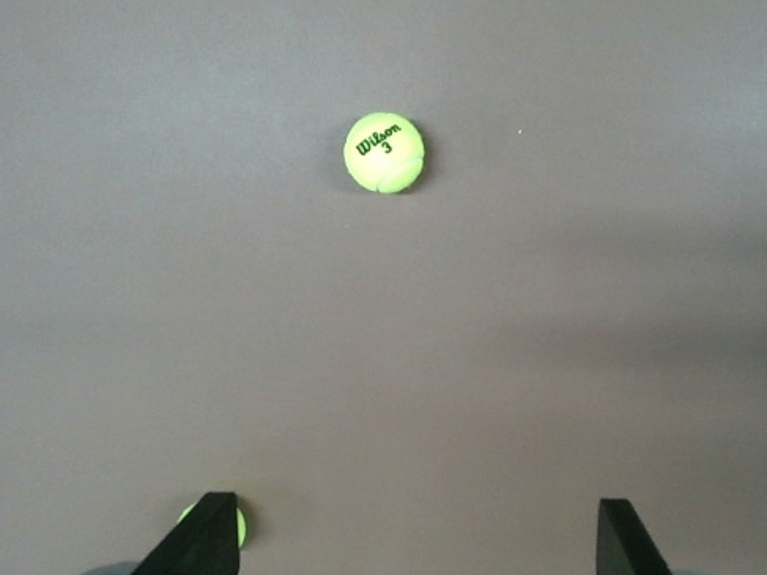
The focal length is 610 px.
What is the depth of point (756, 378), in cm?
60.3
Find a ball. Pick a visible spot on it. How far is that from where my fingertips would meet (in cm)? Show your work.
Where the fingertips would meet: pixel (418, 532), depth ≈ 16.4 cm
Ball: pixel (386, 152), depth ≈ 50.7 cm
Ahead = object depth - fingertip depth = 50.7 - 16.4 = 34.3 cm
Right of the fingertips ≈ -4.8 cm
Down from the fingertips ≈ -18.6 cm
Total distance = √(ahead² + right² + down²) = √(34.3² + (-4.8)² + (-18.6)²) = 39.3 cm
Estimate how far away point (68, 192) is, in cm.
57.8
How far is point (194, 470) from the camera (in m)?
0.63
